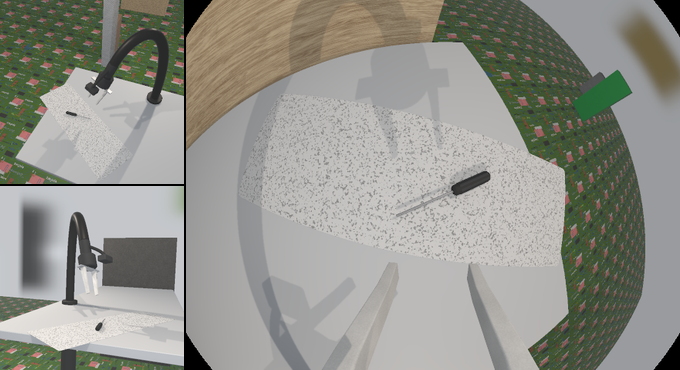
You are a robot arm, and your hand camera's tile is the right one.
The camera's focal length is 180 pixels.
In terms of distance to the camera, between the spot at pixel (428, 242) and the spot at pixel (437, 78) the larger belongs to the spot at pixel (437, 78).
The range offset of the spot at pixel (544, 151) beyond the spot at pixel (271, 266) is 115 cm.
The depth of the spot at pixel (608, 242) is 137 cm.
